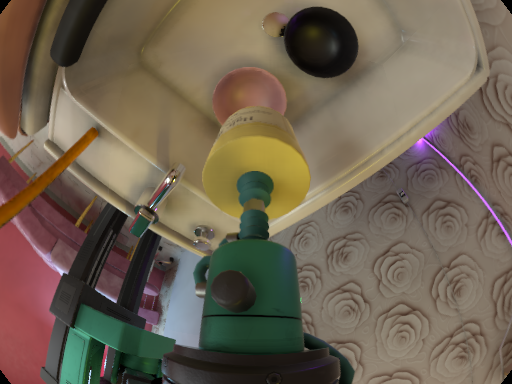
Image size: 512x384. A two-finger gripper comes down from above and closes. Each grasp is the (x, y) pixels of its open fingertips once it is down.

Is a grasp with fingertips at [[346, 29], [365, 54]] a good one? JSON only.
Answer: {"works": false, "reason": "finger_hits_object"}

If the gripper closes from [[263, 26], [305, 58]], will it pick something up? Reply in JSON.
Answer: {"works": false, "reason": "slips"}

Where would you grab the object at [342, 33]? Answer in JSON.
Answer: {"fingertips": [[321, 56], [343, 82]]}

